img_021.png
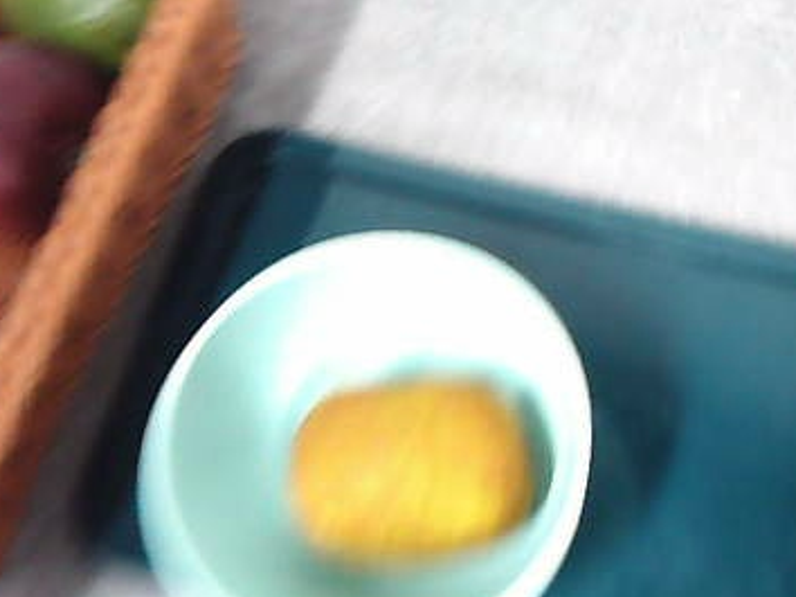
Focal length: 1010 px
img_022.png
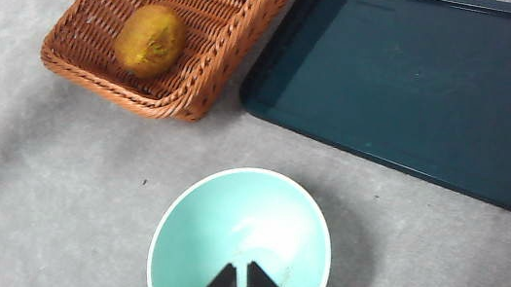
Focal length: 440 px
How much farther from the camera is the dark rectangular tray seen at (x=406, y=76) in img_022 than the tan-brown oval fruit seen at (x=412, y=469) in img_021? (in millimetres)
76
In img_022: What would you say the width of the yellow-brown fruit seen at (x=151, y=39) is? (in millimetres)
56
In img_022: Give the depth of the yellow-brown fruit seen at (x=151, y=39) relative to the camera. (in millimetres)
389
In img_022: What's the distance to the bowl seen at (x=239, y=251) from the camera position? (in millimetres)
329
